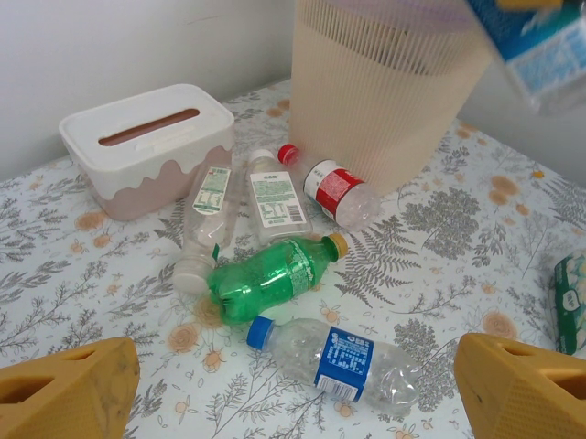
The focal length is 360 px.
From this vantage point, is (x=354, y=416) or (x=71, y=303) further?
(x=71, y=303)

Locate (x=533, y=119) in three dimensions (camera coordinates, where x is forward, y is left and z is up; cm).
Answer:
(75.2, -51.5, 21.2)

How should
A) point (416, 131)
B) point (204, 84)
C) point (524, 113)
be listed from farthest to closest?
point (524, 113) > point (204, 84) > point (416, 131)

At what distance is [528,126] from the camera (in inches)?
30.12

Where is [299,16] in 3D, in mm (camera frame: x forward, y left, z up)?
(432, -13, 246)

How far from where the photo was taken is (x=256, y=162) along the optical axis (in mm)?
499

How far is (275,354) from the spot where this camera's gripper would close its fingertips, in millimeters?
262

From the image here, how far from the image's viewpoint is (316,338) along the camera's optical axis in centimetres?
32.6

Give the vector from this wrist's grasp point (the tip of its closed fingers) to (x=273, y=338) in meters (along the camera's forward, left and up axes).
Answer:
(0.248, 0.017, -0.078)

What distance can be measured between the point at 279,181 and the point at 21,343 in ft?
1.06

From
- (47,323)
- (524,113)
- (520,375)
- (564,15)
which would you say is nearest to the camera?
(520,375)

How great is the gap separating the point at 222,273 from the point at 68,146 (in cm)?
23.4

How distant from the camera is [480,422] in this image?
0.272 feet

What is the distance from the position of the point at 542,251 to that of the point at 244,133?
1.574 feet

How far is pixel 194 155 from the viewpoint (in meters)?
0.45

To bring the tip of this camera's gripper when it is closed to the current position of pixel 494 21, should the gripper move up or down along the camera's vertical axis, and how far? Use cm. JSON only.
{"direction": "up", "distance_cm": 15.1}

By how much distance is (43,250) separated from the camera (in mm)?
408

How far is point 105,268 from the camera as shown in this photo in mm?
403

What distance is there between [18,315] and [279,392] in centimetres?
26.9

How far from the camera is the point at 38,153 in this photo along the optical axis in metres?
0.53

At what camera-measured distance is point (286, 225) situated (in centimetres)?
42.2

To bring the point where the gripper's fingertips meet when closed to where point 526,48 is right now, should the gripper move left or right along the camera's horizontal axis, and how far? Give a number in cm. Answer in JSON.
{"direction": "right", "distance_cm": 13.5}

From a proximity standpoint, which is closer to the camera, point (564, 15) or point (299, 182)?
point (564, 15)

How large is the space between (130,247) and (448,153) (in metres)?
0.54

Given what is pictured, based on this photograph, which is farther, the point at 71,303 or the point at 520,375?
the point at 71,303

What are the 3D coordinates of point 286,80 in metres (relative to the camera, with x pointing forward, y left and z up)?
(0.739, 0.006, 0.285)

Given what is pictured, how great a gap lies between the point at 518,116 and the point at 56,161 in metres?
0.88
